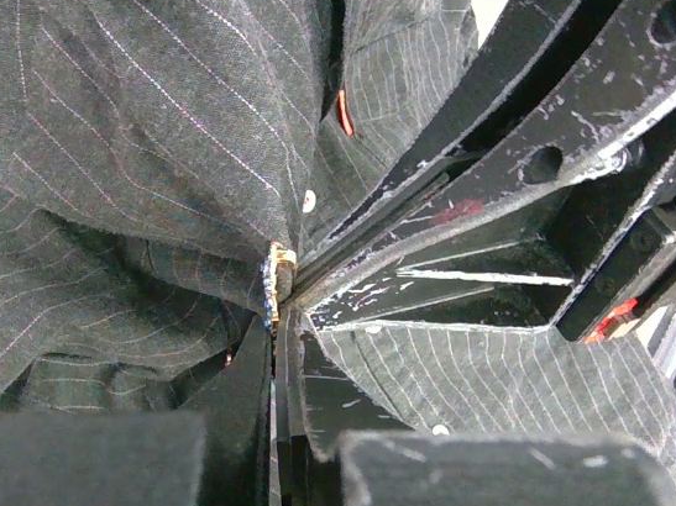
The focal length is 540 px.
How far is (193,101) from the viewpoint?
5.38 inches

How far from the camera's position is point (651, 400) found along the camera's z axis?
16.57 inches

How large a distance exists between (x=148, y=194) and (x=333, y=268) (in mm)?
55

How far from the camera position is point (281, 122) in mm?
149

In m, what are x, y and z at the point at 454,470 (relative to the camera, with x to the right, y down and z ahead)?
(0.007, 0.014, 0.035)

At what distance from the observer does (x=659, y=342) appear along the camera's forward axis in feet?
1.752

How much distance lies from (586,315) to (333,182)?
15.0 cm

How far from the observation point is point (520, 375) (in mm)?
369

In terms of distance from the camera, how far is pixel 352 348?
290 millimetres

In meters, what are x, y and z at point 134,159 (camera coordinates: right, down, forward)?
(-0.056, -0.025, 0.141)

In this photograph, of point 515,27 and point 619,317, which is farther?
point 619,317

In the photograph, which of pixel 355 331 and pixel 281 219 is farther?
pixel 355 331

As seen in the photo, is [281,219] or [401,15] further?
[401,15]

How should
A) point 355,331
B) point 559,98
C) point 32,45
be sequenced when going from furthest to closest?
point 355,331
point 32,45
point 559,98

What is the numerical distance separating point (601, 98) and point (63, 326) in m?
0.182

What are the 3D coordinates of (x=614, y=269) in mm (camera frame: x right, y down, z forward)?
(70, 4, 142)

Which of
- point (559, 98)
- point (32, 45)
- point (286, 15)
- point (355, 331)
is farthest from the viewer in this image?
point (355, 331)

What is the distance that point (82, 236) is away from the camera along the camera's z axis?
20.2 centimetres

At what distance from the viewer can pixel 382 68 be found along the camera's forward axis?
1.021ft

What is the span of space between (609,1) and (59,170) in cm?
14.0

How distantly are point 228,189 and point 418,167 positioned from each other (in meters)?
0.050

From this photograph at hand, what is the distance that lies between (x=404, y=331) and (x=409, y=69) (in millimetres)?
160

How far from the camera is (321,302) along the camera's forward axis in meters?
0.149
